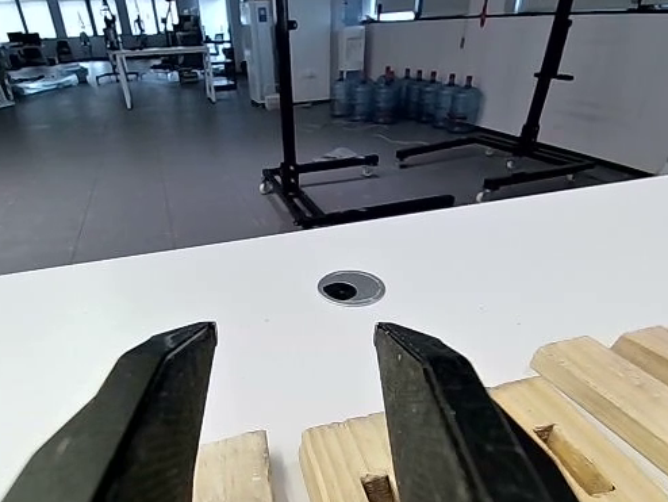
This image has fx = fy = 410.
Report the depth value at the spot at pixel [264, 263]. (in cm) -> 39.9 cm.
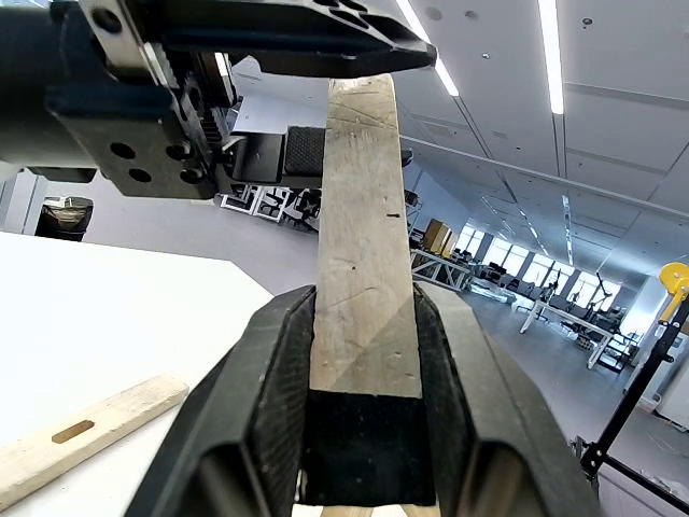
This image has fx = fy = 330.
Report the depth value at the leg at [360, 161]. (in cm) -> 12.3 cm.
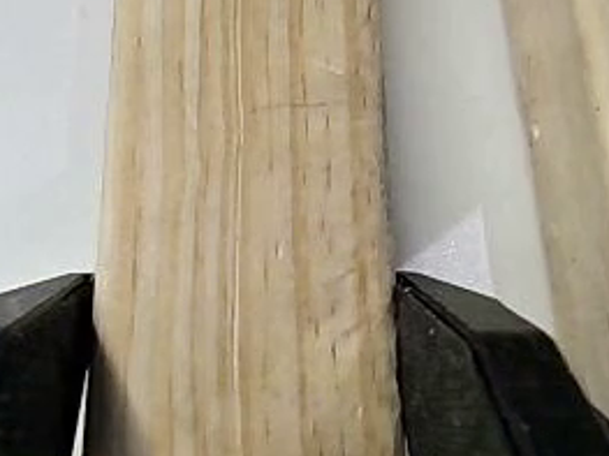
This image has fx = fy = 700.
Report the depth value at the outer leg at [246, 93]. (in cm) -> 9.8 cm.
